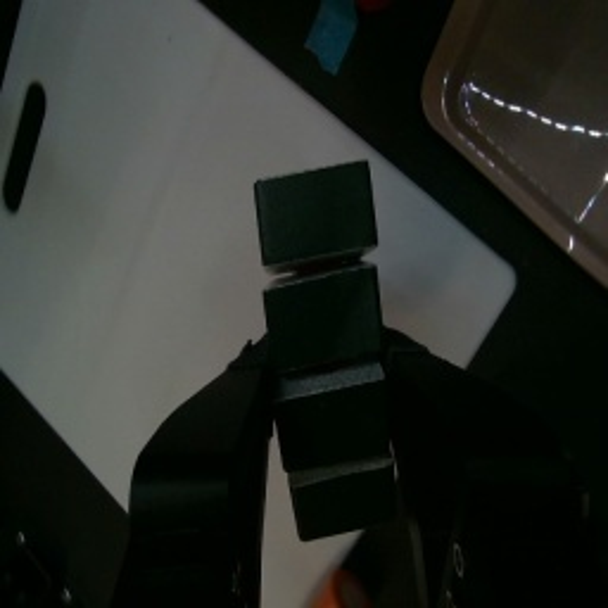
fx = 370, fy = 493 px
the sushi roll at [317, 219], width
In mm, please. approximately 33 millimetres
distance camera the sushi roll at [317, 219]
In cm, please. approximately 10.6 centimetres
